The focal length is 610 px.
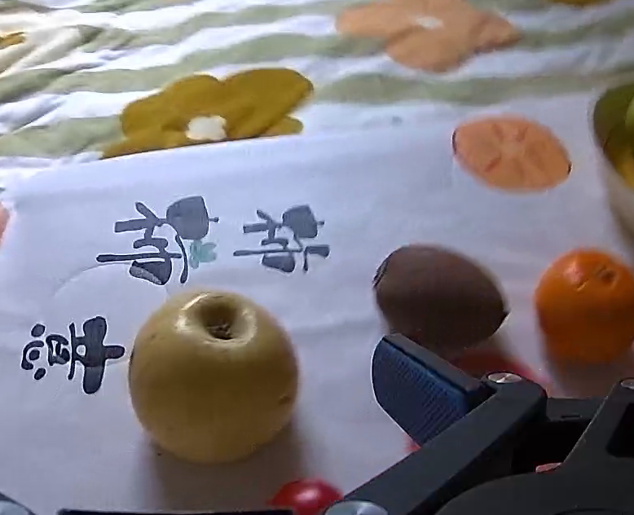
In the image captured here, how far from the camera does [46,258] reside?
34.1cm

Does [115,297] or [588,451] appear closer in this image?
[588,451]

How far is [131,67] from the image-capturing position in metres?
0.878

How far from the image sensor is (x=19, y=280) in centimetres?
32.8

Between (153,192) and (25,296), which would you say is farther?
(153,192)

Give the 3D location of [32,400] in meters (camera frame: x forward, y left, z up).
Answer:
(0.274, 0.138, -0.074)

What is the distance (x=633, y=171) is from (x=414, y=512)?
382mm

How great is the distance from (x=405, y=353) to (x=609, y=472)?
0.062 meters

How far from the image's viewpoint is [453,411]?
0.110 metres

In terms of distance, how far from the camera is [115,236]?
1.166 ft

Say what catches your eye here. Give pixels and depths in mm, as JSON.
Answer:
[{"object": "yellow apple", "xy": [214, 378], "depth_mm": 230}, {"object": "white printed cloth", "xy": [301, 203], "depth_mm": 374}, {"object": "brown kiwi", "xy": [440, 297], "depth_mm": 286}]

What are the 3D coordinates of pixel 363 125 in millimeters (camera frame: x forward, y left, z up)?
(722, -58, 156)

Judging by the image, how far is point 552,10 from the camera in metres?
0.957

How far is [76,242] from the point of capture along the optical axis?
13.79 inches

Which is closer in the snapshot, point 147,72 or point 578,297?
point 578,297

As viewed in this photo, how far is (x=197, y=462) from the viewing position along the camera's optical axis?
0.258 metres

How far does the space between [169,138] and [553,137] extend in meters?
0.492

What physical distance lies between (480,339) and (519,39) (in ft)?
2.469
